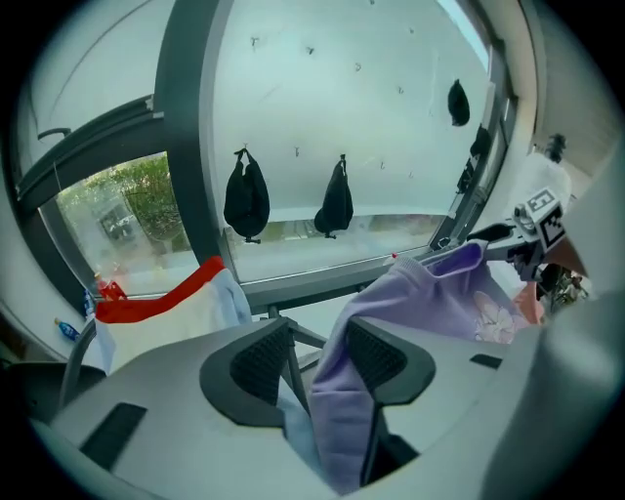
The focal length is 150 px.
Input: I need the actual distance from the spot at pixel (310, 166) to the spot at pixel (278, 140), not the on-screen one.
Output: They're about 12.4cm apart.
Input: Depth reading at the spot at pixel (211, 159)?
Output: The spot at pixel (211, 159) sits about 29.0cm away.
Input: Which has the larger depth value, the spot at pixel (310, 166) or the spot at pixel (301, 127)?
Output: My answer is the spot at pixel (310, 166).
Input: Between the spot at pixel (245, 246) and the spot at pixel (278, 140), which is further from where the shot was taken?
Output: Looks like the spot at pixel (245, 246).
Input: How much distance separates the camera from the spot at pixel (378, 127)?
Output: About 41.0cm from the camera.
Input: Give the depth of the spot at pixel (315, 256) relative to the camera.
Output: Looks like 69.6cm.
